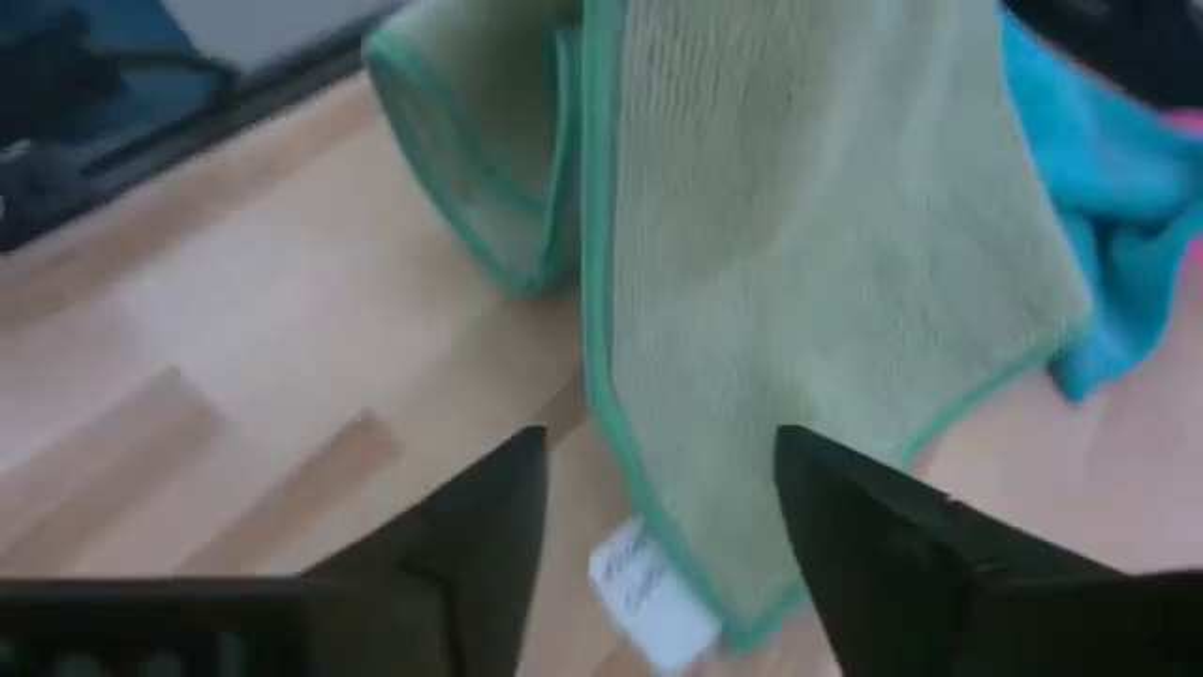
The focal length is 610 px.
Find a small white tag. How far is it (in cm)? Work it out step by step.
Position in the image: (670, 627)
Edges: (617, 626), (679, 577)
Size in pixels = sqrt((679 - 617)^2 + (626 - 577)^2) = 79 px
Actual size: about 2.0 cm
Depth = focal length * actual size / size in pixels = 610 * 2.0 / 79 = 15.4 cm
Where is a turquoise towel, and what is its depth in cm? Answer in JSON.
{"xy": [1121, 166], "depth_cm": 25.5}
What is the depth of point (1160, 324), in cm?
23.6
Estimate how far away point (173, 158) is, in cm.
18.3
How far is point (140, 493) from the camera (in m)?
0.140
